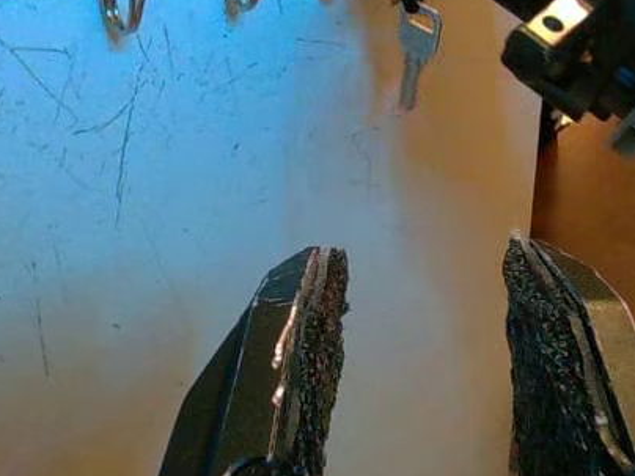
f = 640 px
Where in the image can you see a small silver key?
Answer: (418, 49)
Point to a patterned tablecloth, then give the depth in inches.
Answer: I can't see the patterned tablecloth here.
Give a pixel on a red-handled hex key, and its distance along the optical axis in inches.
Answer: I can't spot any red-handled hex key.
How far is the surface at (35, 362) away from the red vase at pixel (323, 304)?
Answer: This image doesn't seem to have a red vase in it.
